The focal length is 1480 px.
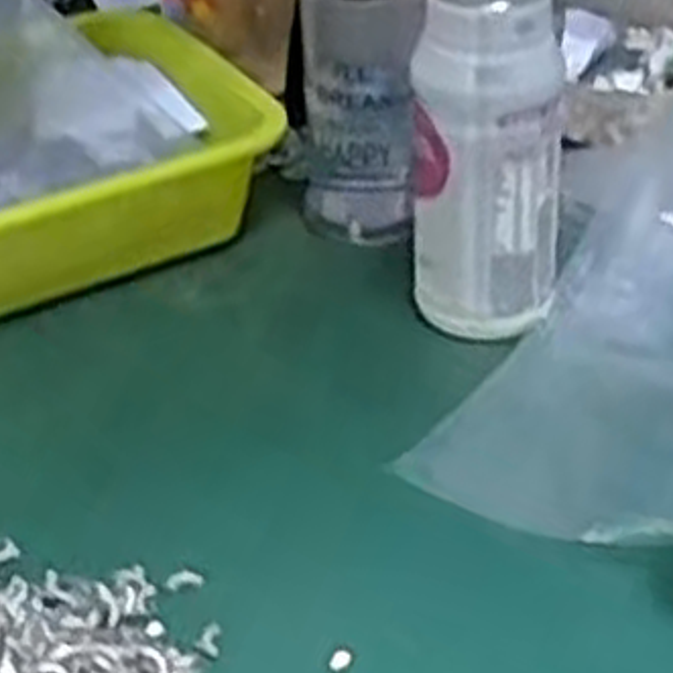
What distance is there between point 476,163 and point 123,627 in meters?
0.247

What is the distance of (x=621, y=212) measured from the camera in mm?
731

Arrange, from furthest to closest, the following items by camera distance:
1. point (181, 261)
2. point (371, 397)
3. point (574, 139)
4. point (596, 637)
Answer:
point (574, 139)
point (181, 261)
point (371, 397)
point (596, 637)

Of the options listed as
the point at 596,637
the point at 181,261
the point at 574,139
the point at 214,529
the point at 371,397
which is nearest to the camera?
the point at 596,637

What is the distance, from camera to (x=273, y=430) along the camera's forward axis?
63.8 cm

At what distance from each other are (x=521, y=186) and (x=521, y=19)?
7.9 centimetres

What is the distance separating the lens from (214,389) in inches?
26.17

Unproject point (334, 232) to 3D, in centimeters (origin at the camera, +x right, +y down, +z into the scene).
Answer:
(-0.1, -5.5, 78.2)

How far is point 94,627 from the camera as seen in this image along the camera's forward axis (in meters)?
0.540

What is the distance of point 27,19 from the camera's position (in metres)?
0.811

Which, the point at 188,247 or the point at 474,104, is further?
the point at 188,247

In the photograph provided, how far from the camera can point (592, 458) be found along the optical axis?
0.591 metres

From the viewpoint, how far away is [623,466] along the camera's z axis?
1.898 ft

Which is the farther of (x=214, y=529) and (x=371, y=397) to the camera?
(x=371, y=397)

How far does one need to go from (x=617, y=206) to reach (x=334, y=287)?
0.483ft

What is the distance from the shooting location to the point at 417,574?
56.8cm

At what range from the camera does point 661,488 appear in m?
0.561

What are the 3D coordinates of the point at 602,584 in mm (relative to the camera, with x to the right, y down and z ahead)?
(99, 92, 552)

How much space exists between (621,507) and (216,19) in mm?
483

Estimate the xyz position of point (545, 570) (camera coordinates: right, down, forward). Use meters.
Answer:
(0.079, 0.088, 0.560)

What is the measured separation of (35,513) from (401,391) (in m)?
0.171

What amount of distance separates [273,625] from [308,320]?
0.197 m
